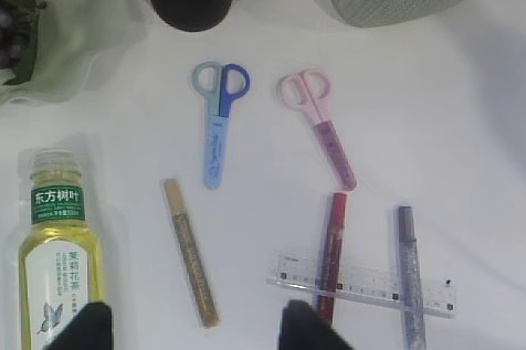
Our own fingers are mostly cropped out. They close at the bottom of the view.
Operator: How distant is the bottle at pixel [60, 252] from the gripper fingertips? [inches] Round it.
Robot: 11 inches
Operator: How distant is the scissors at pixel [220, 101] from the gripper fingertips? [inches] Round it.
Robot: 16 inches
